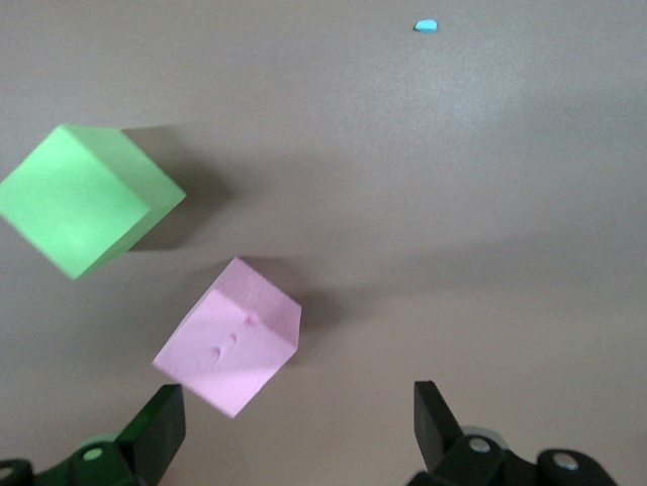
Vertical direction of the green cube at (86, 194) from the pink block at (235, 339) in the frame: up
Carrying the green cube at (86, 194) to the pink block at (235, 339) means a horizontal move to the right in the frame.
